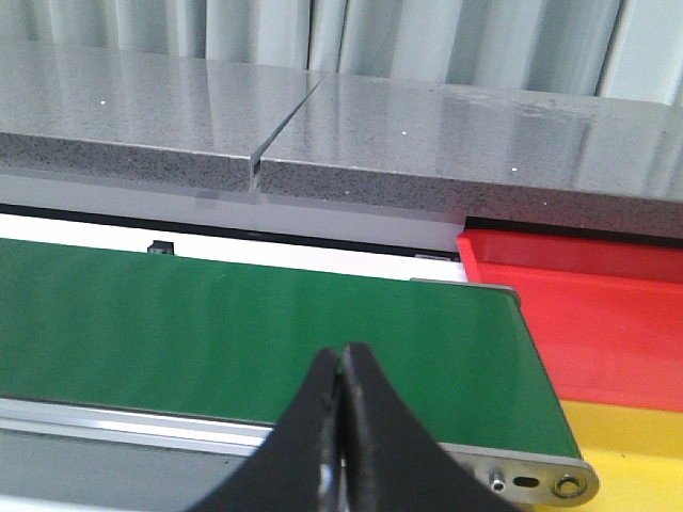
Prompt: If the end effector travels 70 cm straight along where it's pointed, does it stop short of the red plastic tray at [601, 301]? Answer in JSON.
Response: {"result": false}

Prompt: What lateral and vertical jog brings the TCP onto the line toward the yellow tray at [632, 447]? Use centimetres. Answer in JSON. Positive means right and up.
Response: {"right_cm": 17.9, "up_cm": -16.0}

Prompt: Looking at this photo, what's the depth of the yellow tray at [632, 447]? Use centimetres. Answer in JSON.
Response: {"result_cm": 32.5}

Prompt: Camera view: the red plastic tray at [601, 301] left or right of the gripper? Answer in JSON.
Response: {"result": "right"}

